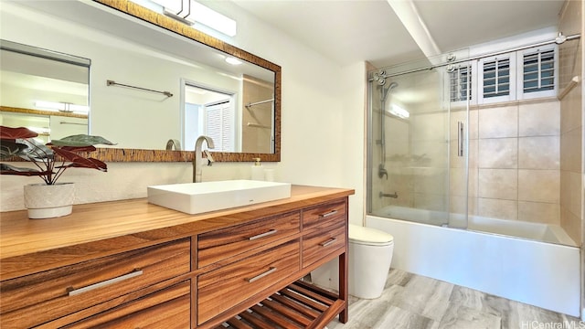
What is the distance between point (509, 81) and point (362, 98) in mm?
1526

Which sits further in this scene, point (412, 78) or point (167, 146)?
point (412, 78)

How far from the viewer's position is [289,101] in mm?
2043

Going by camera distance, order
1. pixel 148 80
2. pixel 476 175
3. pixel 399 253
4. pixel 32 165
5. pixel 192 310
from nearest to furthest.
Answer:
1. pixel 192 310
2. pixel 32 165
3. pixel 148 80
4. pixel 399 253
5. pixel 476 175

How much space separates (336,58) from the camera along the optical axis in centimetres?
252

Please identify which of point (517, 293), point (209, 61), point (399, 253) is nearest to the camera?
point (209, 61)

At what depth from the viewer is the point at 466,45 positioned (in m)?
2.69

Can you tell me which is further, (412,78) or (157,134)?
(412,78)

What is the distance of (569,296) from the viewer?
165 centimetres

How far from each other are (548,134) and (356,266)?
2.30 meters

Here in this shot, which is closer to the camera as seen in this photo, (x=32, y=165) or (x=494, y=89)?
(x=32, y=165)

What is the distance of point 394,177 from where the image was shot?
2738 millimetres

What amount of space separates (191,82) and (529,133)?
312cm

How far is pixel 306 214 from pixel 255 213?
375mm

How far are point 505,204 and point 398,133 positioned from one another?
1314 millimetres

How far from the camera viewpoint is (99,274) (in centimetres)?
59

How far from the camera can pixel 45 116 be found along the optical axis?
0.96m

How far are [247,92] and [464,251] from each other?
84.1 inches

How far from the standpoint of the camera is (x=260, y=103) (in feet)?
5.99

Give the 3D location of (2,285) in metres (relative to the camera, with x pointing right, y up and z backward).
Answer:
(-0.54, -0.23, -0.47)

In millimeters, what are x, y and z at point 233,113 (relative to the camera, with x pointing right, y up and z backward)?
(-390, 335, -1651)

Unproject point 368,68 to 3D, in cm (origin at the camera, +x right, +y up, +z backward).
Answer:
(81, 101, -265)

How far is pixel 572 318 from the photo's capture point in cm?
160
